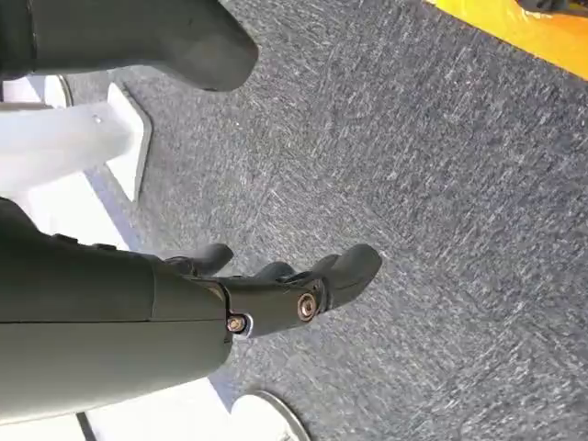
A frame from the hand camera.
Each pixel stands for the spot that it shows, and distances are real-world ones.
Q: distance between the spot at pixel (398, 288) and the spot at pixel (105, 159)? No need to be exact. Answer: ~93 cm
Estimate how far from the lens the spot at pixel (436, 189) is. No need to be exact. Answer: ~58 cm
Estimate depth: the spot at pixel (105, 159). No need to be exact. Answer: ~115 cm
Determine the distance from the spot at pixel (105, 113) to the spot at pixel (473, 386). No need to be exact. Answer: ~118 cm
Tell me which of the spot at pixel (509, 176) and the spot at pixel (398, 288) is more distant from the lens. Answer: The spot at pixel (398, 288)
